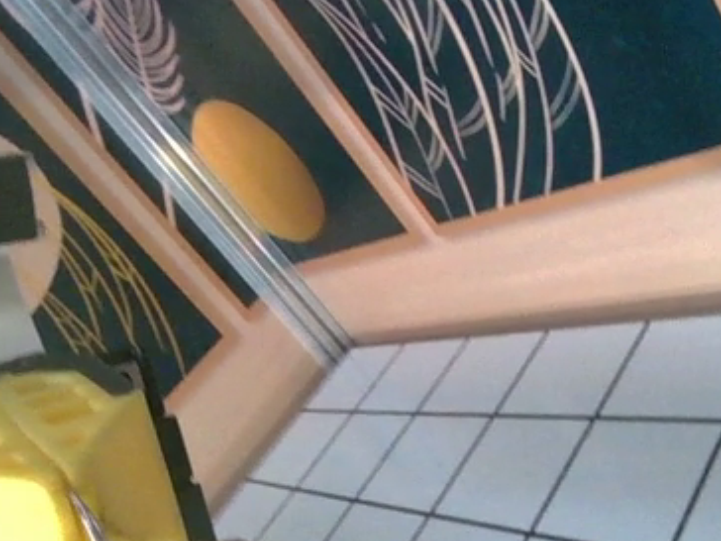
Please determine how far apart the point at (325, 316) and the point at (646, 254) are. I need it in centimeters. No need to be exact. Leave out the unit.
44
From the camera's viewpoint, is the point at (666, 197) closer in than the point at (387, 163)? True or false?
True.
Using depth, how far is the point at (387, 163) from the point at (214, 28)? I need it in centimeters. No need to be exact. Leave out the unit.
20
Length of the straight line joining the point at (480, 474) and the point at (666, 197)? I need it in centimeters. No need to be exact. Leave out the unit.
24
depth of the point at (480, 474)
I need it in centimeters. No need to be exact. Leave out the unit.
58
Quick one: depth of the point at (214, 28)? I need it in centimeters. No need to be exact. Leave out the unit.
71
